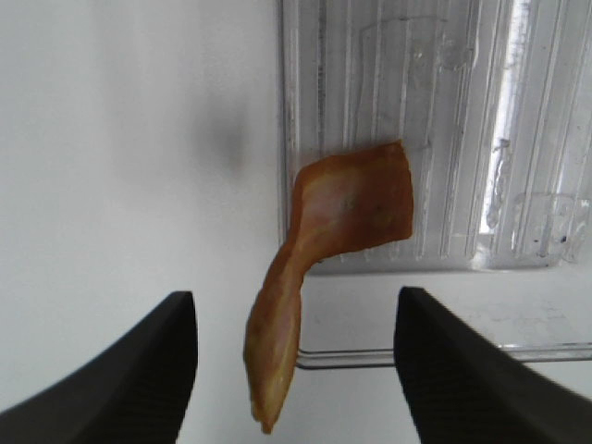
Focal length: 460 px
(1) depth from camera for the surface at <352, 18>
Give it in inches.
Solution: About 6.6 inches
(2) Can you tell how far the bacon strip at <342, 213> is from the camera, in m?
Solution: About 0.189 metres
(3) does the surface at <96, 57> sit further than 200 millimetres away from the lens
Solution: Nope
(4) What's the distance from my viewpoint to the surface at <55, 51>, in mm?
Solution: About 167 millimetres
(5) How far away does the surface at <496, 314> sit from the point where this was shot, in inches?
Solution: About 8.5 inches
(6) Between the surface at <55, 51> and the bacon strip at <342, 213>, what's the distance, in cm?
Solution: About 12.4 centimetres
